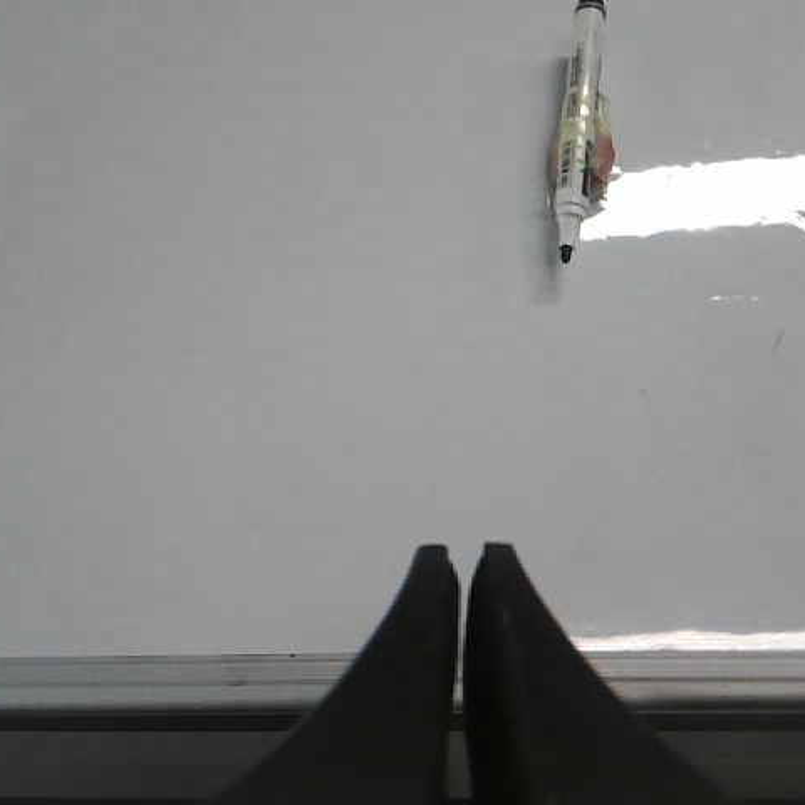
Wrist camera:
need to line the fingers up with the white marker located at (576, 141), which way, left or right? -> Right
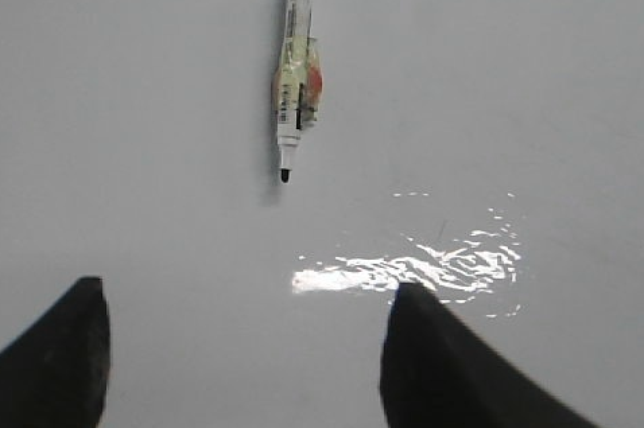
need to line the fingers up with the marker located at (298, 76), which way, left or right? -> Right
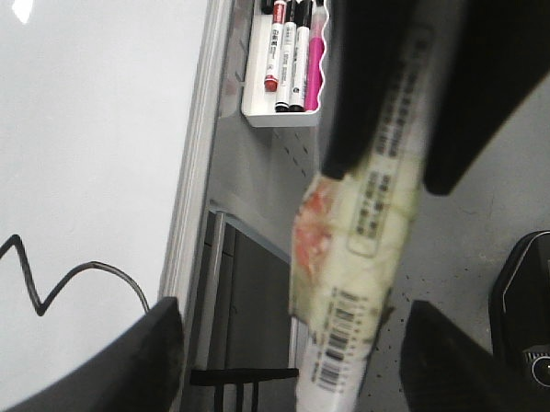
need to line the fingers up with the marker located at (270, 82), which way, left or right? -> Left
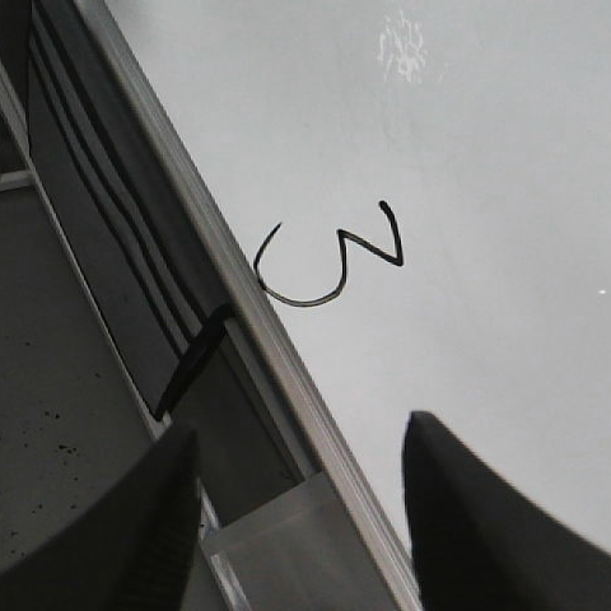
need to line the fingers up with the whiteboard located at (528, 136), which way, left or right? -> Right
